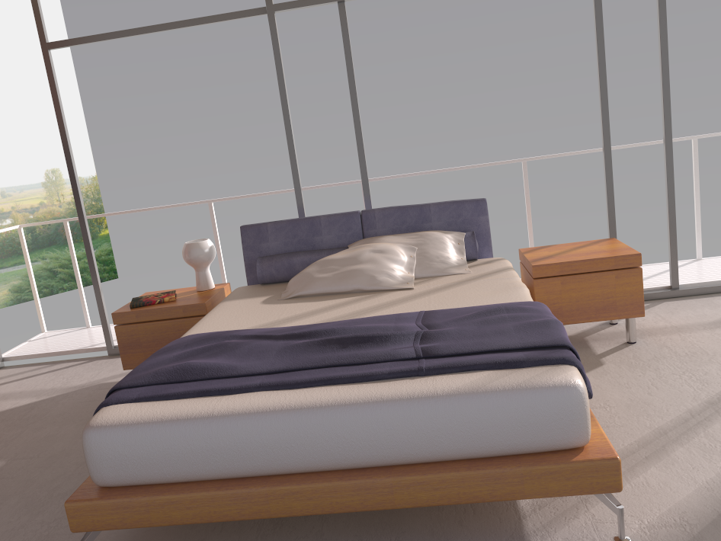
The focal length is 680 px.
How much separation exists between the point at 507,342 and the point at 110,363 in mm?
3634

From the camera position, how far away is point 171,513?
2.42 metres

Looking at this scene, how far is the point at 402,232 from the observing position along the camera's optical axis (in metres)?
4.51

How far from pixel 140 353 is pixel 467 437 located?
271 cm

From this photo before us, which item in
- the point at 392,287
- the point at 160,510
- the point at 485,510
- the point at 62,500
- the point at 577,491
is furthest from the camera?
the point at 392,287

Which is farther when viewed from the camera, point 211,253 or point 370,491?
point 211,253

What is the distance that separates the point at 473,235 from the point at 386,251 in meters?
0.62

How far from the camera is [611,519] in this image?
7.95 ft

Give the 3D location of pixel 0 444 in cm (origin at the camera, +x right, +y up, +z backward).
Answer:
(-208, -101, -389)

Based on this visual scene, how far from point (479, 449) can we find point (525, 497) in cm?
21

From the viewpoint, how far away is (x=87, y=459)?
2.47m

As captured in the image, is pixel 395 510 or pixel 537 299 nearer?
pixel 395 510

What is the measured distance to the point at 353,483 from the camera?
2332 mm

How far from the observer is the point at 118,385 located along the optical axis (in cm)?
279

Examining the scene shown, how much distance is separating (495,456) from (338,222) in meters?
2.50

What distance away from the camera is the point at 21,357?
5.52 meters

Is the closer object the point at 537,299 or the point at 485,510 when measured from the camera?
the point at 485,510

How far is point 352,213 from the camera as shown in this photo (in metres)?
4.55

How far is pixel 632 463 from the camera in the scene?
277cm

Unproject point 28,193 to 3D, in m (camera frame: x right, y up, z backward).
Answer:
(-10.60, 2.45, -21.52)

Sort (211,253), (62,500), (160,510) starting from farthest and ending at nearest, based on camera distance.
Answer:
(211,253) → (62,500) → (160,510)

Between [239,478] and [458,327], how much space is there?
1.09 m

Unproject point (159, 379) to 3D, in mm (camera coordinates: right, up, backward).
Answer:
(-823, -448, -2768)
